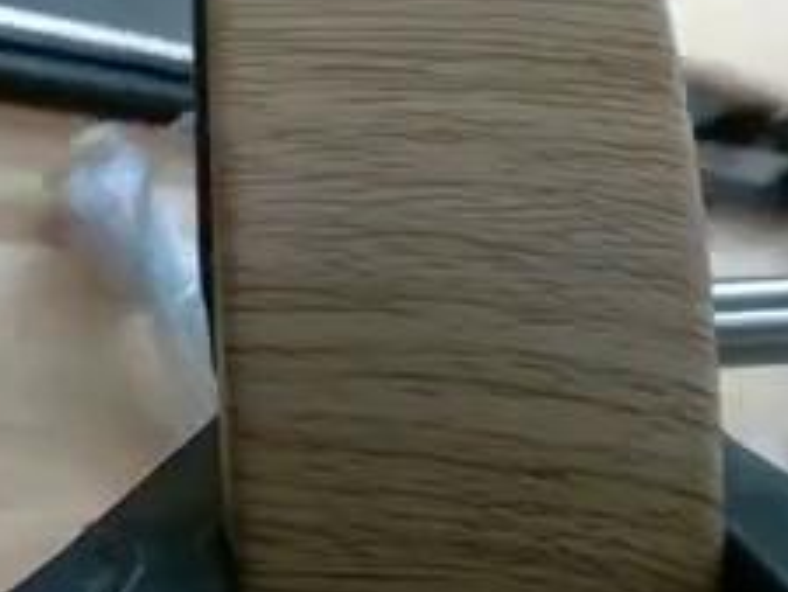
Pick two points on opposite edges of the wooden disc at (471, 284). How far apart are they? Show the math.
Real size: about 3.4 cm
Edges: (217, 300), (706, 270)
Size in pixels = sqrt((706 - 217)^2 + (300 - 270)^2) = 490 px
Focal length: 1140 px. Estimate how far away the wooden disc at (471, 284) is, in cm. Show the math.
Depth = focal length * real size / size in pixels = 1140 * 3.4 / 490 = 7.9 cm
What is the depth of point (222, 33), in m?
0.08
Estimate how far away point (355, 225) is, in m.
0.08
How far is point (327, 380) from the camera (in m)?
0.07
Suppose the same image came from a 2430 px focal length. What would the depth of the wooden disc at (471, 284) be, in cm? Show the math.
Depth = focal length * real size / size in pixels = 2430 * 3.4 / 490 = 16.9 cm
